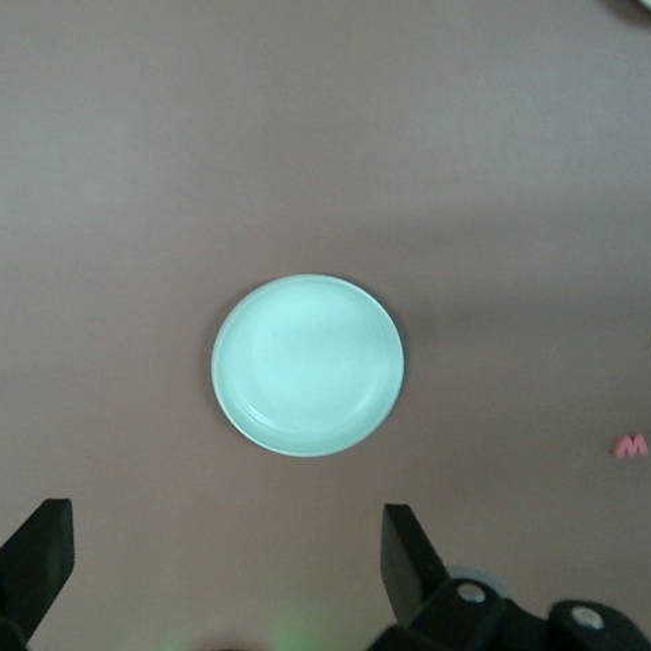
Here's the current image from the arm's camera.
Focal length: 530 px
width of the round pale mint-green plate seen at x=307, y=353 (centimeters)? Maybe 20.0 cm.
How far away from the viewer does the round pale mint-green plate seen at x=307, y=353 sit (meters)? 0.568 m, roughly.
